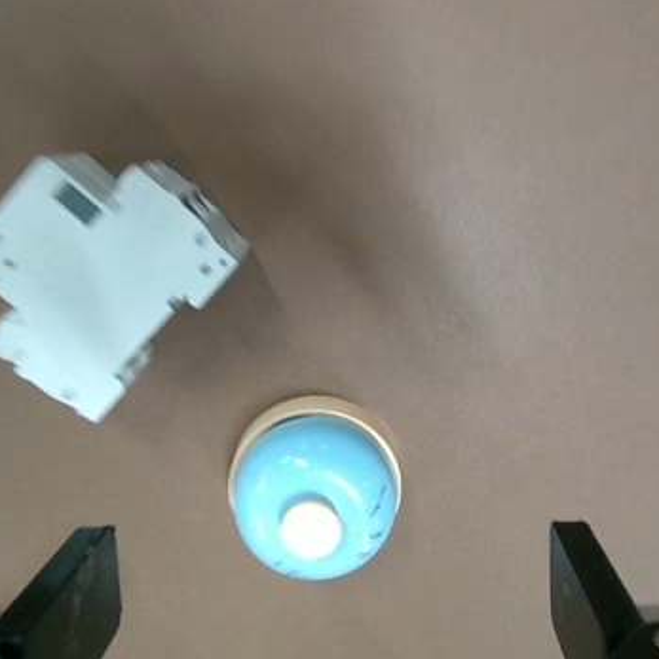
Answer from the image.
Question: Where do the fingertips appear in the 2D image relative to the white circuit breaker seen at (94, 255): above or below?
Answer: Below.

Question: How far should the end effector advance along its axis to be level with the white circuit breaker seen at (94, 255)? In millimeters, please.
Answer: 71 mm.

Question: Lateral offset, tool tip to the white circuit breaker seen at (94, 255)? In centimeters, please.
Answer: Left: 7.8 cm.

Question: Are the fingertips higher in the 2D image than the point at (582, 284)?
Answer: No.

